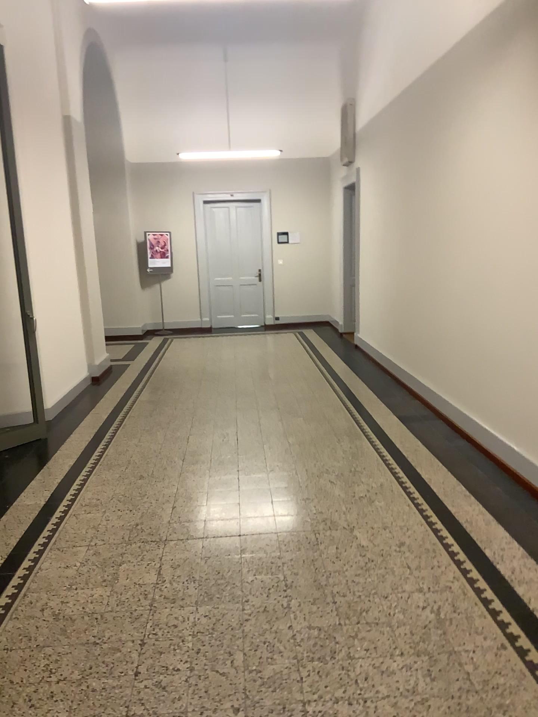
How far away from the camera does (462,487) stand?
3654 mm

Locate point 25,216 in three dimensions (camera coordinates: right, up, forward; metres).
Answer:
(-1.91, 1.06, 4.67)

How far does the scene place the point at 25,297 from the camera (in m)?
4.76

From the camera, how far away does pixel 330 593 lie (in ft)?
8.64

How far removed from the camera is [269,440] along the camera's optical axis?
15.4 ft

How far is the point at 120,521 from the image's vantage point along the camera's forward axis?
11.2ft

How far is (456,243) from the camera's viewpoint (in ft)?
15.1

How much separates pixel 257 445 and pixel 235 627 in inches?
85.8

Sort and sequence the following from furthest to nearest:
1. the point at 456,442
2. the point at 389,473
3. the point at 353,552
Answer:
the point at 456,442 > the point at 389,473 > the point at 353,552

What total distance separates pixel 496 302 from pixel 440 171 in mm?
1457

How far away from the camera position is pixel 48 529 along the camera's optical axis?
335cm

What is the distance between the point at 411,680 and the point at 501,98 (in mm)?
3441

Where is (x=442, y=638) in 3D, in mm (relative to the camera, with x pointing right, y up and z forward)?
(683, -1125, 2318)

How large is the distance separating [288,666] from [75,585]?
114cm

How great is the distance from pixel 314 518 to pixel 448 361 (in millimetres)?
2061

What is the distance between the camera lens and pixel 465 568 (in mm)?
2783

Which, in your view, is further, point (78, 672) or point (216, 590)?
point (216, 590)

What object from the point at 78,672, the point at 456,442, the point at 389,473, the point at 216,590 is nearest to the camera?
the point at 78,672

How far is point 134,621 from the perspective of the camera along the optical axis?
2479 mm

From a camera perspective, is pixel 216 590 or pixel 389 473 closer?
pixel 216 590

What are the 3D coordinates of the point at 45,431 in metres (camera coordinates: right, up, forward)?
(-1.86, -0.67, 4.95)

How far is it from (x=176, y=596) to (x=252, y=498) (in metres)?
1.06
